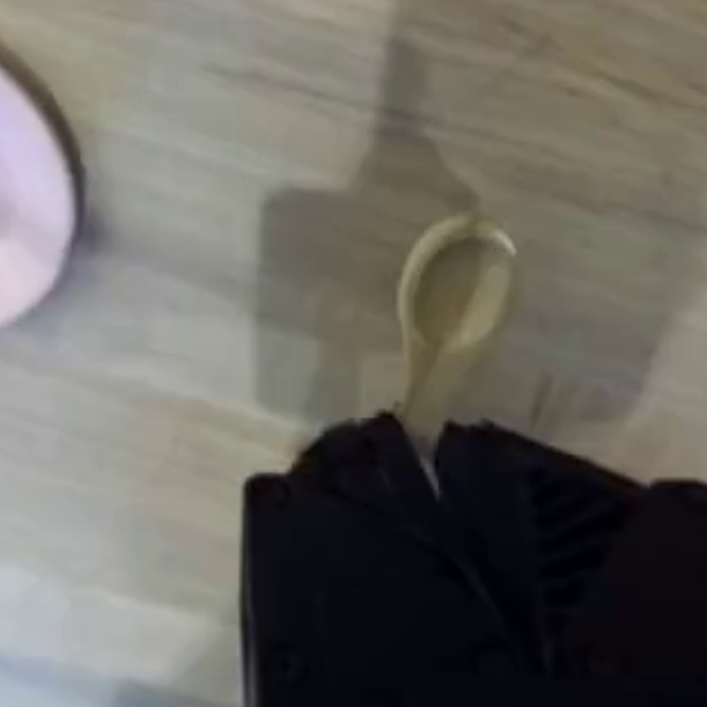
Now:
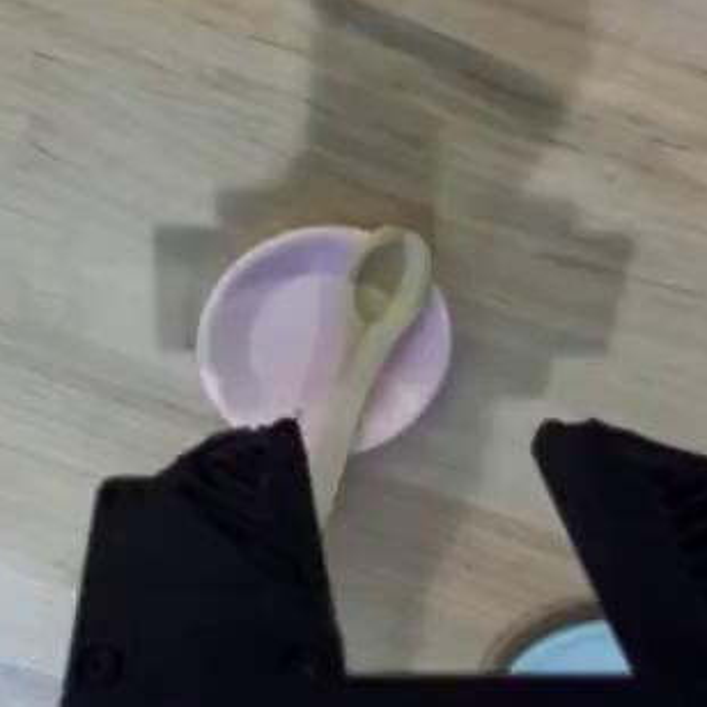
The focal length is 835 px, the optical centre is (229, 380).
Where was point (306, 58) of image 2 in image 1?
out of view
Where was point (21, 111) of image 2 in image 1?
out of view
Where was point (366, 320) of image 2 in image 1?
moved
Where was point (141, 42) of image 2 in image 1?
out of view
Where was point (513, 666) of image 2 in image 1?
hidden
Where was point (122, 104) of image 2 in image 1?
out of view
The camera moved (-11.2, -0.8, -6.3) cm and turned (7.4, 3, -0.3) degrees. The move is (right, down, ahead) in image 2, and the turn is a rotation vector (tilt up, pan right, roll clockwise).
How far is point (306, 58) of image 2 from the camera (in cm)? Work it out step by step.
In image 1: out of view, so can't triangulate
Estimated depth ≈ 23.5 cm
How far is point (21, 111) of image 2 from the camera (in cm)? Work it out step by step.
In image 1: out of view, so can't triangulate
Estimated depth ≈ 24.3 cm
